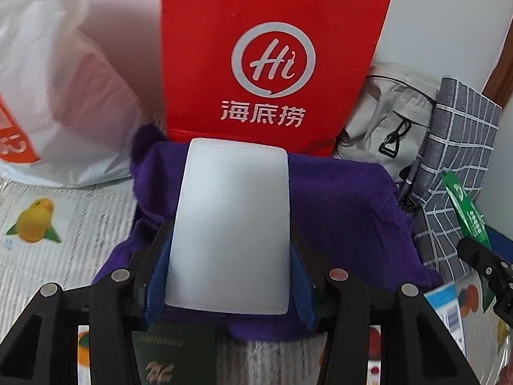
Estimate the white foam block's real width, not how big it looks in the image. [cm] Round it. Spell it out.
five centimetres

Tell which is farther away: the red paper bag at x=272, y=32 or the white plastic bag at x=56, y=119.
the red paper bag

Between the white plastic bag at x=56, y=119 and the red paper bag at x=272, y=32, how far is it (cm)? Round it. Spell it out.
twenty-one centimetres

